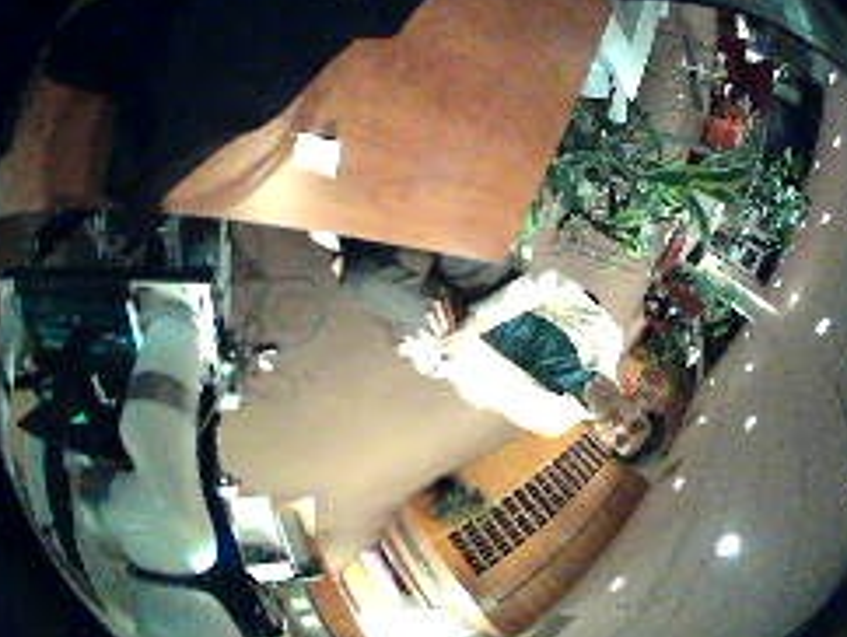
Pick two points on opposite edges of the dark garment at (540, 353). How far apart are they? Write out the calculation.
Real size ≈ 15.7 cm
Opposite edges: (528, 370), (558, 331)
Size in pixels = √((558 − 528)² + (370 − 331)²) = 49 px
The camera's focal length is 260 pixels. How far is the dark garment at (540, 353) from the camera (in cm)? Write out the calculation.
Distance from the camera = focal length × real size / size in pixels = 260 × 15.7 / 49 = 83.3 cm
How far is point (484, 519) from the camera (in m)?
3.337
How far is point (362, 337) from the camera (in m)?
1.408
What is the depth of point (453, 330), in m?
0.756
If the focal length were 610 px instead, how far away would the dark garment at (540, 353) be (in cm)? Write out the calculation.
Distance from the camera = focal length × real size / size in pixels = 610 × 15.7 / 49 = 195.4 cm
